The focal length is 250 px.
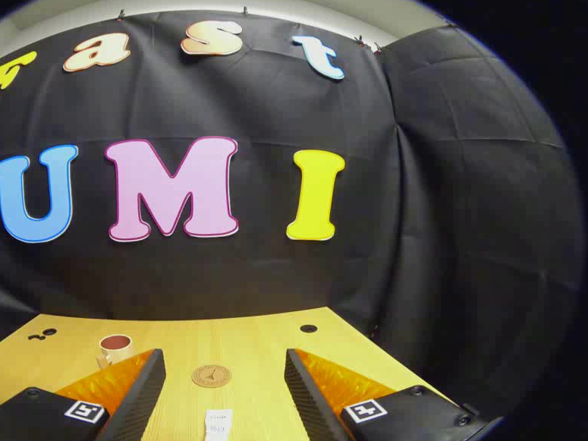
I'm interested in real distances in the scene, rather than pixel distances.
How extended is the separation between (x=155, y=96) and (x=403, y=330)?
1.172 meters

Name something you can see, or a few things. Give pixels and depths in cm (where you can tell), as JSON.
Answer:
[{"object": "white toothpaste tube", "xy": [216, 436]}, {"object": "cup", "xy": [114, 348]}, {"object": "brown coaster", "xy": [210, 376], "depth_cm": 40.0}]

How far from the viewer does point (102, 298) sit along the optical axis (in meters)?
0.542

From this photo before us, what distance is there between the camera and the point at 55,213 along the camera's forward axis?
42.8cm

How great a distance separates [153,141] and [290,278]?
24.41 inches

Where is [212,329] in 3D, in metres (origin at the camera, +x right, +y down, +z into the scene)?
(-0.224, 0.366, 0.622)

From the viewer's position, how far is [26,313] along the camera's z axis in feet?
1.307

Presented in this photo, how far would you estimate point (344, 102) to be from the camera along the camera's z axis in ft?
2.517

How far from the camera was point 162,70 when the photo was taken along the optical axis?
51.2cm

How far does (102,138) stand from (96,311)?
62.3 centimetres

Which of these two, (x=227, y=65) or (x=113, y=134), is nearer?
(x=113, y=134)

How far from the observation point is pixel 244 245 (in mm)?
690

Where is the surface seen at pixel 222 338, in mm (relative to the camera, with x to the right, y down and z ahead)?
(-179, 369, 577)

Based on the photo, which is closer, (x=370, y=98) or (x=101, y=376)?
(x=101, y=376)

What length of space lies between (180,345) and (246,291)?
0.919 ft

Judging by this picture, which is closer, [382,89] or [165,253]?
[165,253]

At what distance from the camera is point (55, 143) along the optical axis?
405 millimetres

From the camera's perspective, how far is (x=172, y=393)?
0.317m
